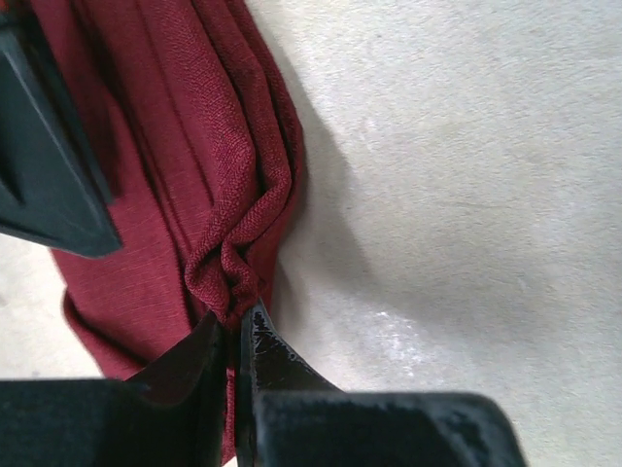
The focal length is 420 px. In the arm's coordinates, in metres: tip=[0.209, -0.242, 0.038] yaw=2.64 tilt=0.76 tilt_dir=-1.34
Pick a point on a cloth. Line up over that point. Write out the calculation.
Cloth: pixel (168, 67)
Going straight down, the gripper lands at: (273, 285)
Offset right in the picture ~ -0.041 m
Offset up in the picture ~ 0.083 m
Picture right, in the arm's axes = (cos(yaw), sin(yaw)) = (cos(2.64), sin(2.64)) = (-0.877, 0.481)
Picture up, in the arm's axes = (-sin(yaw), cos(yaw)) = (-0.481, -0.877)
Move = offset right * picture right + offset up * picture up = -0.041 * (-0.877, 0.481) + 0.083 * (-0.481, -0.877) = (-0.004, -0.093) m
Target = tip + move = (0.209, -0.242) + (-0.004, -0.093) = (0.205, -0.335) m
Distance to move = sqrt((-0.004)**2 + (-0.093)**2) = 0.093 m
Lined up already (within 0.02 m)? 0.093 >= 0.02, so no
